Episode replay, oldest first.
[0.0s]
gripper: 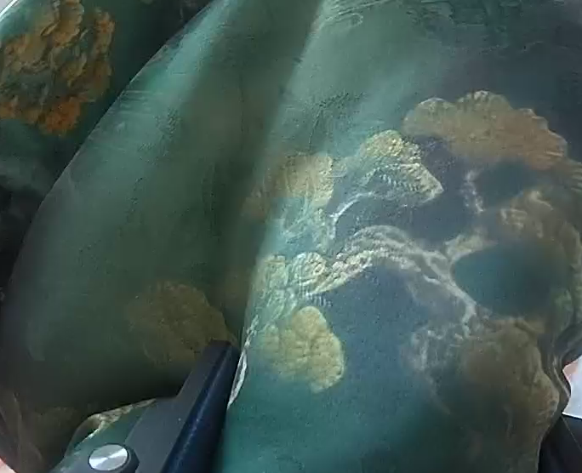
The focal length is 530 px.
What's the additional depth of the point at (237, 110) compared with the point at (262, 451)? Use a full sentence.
The front-to-back separation from the point at (262, 451) back to the point at (237, 110) is 4.0 centimetres.
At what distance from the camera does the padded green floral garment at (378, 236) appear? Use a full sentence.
The range from the camera to the padded green floral garment at (378, 236) is 8.7 centimetres.
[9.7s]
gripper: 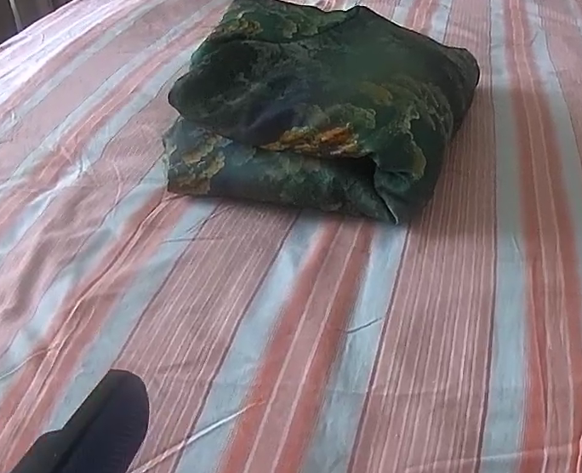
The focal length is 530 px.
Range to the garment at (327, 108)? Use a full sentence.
The garment at (327, 108) has a depth from the camera of 45.4 centimetres.
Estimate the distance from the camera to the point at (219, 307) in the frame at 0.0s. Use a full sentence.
The range from the camera to the point at (219, 307) in the frame at 0.0s is 11.4 centimetres.
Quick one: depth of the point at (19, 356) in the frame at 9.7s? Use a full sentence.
Relative to the camera, the point at (19, 356) in the frame at 9.7s sits at a depth of 40.0 centimetres.
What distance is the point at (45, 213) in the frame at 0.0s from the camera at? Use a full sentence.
The estimated depth of the point at (45, 213) in the frame at 0.0s from the camera is 13.6 centimetres.
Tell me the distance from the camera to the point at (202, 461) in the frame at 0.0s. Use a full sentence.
The point at (202, 461) in the frame at 0.0s is at a depth of 8.4 centimetres.
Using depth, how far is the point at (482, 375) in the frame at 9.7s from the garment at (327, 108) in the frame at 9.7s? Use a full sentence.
Between the point at (482, 375) in the frame at 9.7s and the garment at (327, 108) in the frame at 9.7s, the distance is 25.7 centimetres.
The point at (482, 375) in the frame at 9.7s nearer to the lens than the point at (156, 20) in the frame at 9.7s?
Yes.
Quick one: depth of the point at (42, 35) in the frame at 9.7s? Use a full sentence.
The distance from the camera to the point at (42, 35) in the frame at 9.7s is 102.6 centimetres.
